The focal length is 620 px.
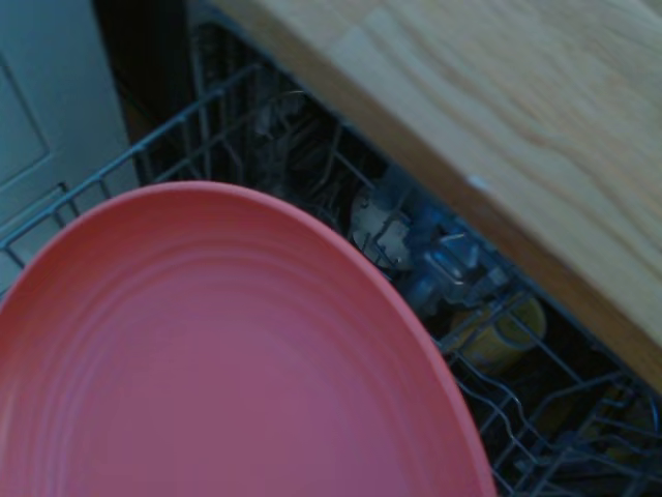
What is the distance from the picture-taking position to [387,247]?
51.9 centimetres

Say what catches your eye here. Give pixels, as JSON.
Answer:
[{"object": "round coral-pink plastic plate", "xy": [208, 362]}]

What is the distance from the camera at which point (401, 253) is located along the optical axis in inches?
20.04
